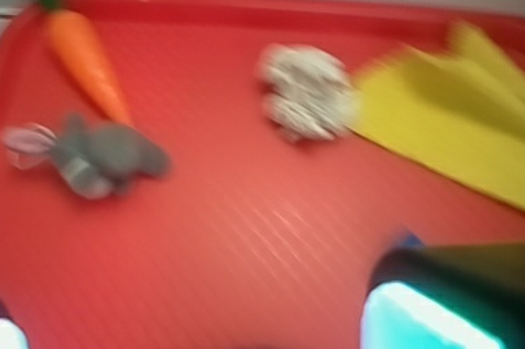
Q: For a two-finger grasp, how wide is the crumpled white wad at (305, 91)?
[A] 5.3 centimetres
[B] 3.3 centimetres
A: [A]
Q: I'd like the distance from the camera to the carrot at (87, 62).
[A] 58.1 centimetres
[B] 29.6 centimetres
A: [B]
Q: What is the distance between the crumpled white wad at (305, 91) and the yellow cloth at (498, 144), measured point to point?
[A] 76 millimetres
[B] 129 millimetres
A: [B]
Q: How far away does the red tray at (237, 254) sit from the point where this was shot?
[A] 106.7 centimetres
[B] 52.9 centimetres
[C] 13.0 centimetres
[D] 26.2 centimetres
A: [D]
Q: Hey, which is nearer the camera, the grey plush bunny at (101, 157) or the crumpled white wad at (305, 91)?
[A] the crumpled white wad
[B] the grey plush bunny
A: [B]
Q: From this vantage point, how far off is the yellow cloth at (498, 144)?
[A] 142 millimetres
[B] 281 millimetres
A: [B]
